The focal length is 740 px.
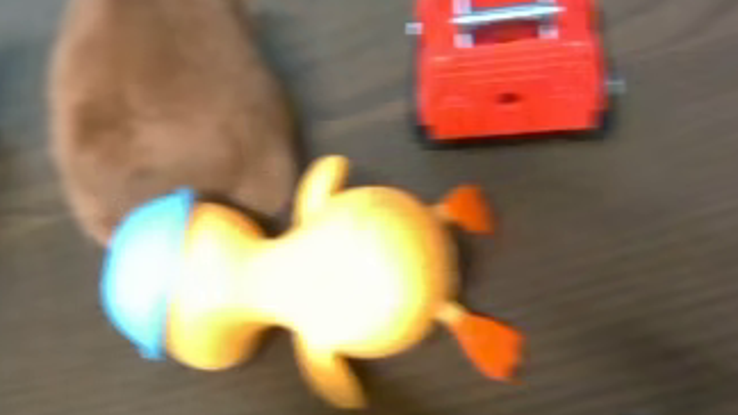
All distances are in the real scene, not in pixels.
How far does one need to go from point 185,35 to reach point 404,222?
9.6 cm

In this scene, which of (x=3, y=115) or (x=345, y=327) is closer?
(x=345, y=327)

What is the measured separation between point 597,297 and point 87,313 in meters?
0.171

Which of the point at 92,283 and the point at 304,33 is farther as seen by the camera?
the point at 304,33

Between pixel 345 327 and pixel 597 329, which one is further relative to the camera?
pixel 597 329

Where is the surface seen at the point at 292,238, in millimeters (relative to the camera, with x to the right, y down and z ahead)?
(-23, 9, 218)

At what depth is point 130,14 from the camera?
0.754 ft

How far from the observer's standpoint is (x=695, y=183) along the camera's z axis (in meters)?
0.251

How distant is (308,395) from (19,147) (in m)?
0.196

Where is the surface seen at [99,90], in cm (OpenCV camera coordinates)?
(-8.8, -3.8, 23.0)

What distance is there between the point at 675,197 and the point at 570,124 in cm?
3.8

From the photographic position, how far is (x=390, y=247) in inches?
7.99

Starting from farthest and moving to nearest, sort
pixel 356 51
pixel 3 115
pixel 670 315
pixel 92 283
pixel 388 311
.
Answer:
pixel 3 115
pixel 356 51
pixel 92 283
pixel 670 315
pixel 388 311

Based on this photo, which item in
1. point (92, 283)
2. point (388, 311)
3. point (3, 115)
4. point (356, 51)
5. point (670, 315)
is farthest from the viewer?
point (3, 115)

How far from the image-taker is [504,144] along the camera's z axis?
0.274 meters

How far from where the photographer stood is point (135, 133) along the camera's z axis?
233 millimetres

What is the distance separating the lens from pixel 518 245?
247 mm

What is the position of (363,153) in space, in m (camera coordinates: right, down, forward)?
(-0.003, -0.020, 0.284)

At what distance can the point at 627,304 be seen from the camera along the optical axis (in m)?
0.229

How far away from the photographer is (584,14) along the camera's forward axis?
240 millimetres

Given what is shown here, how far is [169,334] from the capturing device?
21.5 centimetres

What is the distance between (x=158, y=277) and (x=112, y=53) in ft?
0.250

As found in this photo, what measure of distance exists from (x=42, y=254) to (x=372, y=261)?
0.153 meters
